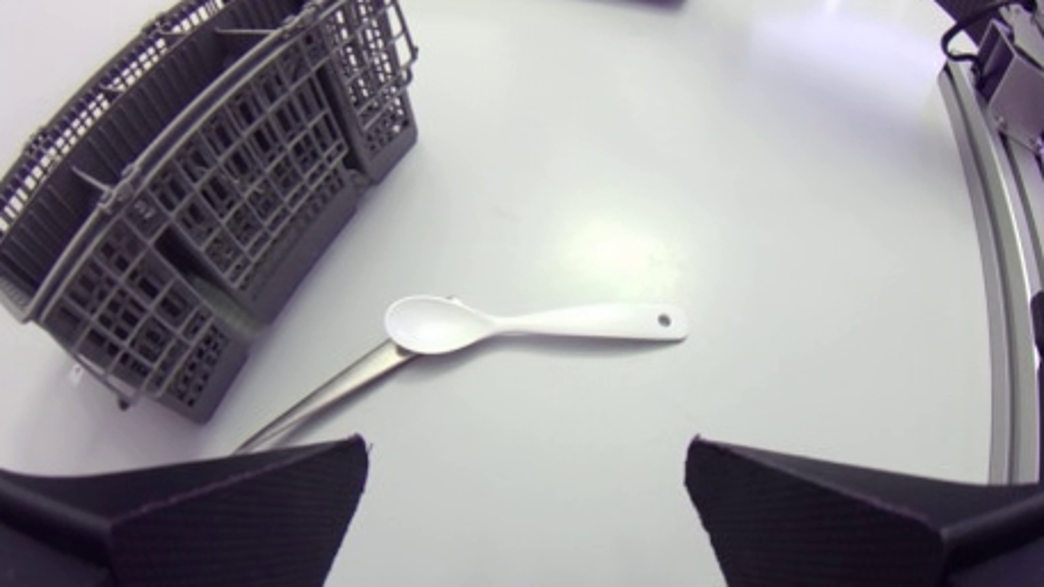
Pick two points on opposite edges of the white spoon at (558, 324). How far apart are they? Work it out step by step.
Physical size ≈ 13.2 cm
Endpoints: (384, 324), (686, 324)
Size in pixels = 686 − 384 = 302 px
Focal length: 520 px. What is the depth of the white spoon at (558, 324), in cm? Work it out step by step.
Distance from the camera = focal length × physical size / size in pixels = 520 × 13.2 / 302 = 22.7 cm
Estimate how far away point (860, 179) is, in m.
0.26
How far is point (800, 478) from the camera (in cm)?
6.4
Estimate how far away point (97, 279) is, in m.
0.13
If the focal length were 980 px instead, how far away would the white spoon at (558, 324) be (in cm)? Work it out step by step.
Distance from the camera = focal length × physical size / size in pixels = 980 × 13.2 / 302 = 42.8 cm
